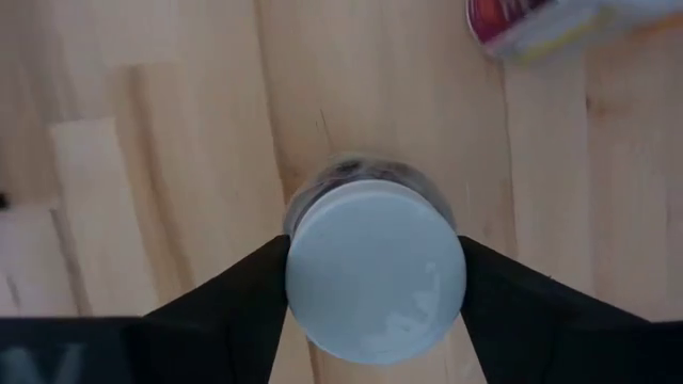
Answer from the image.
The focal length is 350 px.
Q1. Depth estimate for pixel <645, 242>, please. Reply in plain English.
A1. I'd say 23.0 centimetres.

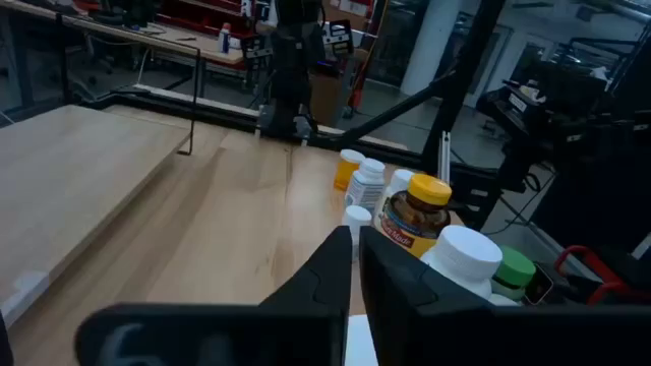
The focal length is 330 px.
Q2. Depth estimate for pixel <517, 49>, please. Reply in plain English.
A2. I'd say 448.4 centimetres.

